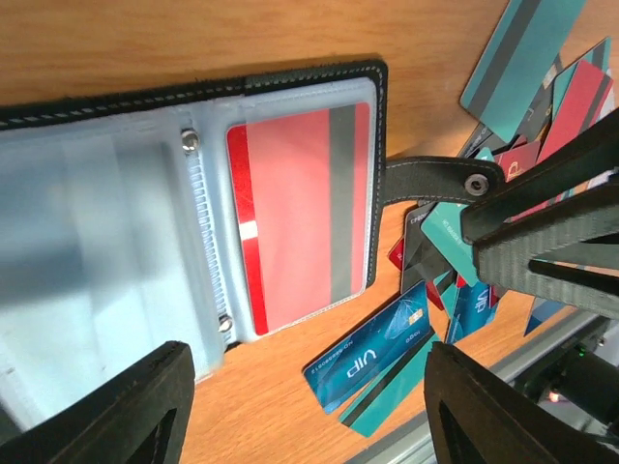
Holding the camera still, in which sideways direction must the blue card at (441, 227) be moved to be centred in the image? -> Left.
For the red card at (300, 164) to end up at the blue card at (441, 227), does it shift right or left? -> Right.
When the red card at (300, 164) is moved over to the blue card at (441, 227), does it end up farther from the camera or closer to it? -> Farther.
